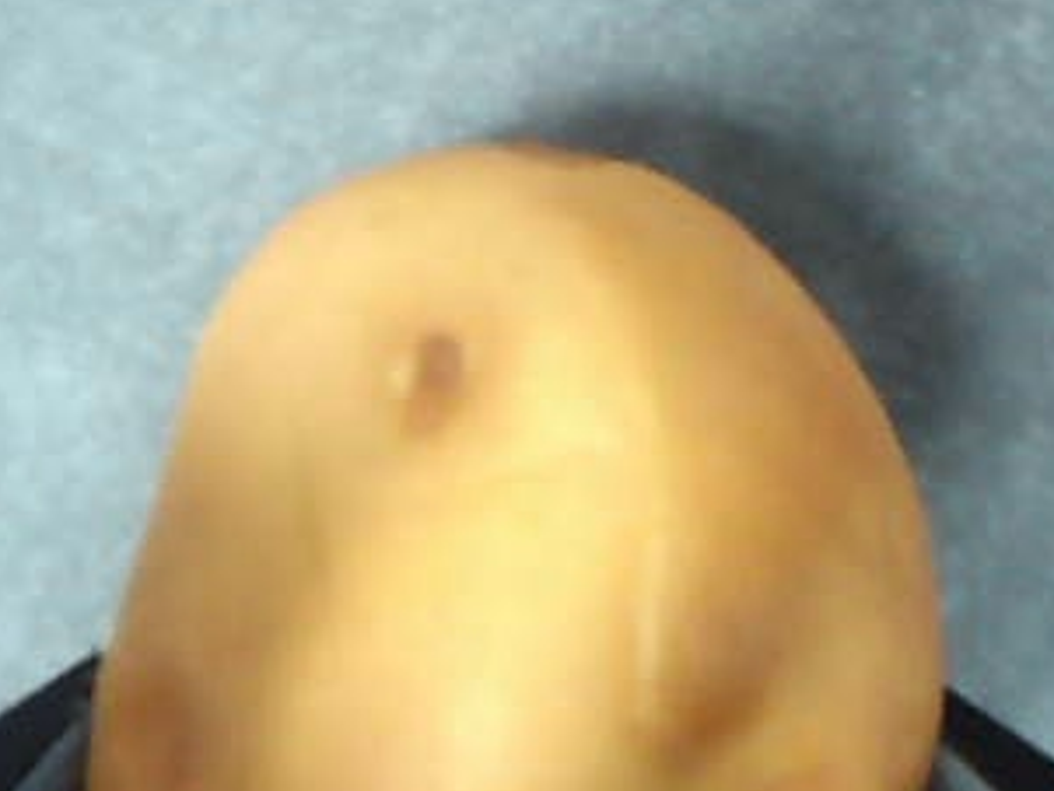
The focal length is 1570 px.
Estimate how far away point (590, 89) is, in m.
0.142
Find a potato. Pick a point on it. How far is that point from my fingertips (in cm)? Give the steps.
Where the fingertips would meet: at (510, 698), depth ≈ 13.4 cm
Potato: at (519, 705), depth ≈ 8.6 cm
Ahead = object depth - fingertip depth = 8.6 - 13.4 = -4.8 cm
Right of the fingertips ≈ 0.1 cm
Down from the fingertips ≈ -0.9 cm
Straight-line distance = sqrt(ahead^2 + right^2 + down^2) = sqrt((-4.8)^2 + 0.1^2 + (-0.9)^2) = 4.9 cm
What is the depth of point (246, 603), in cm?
9.5
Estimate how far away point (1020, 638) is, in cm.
14.6
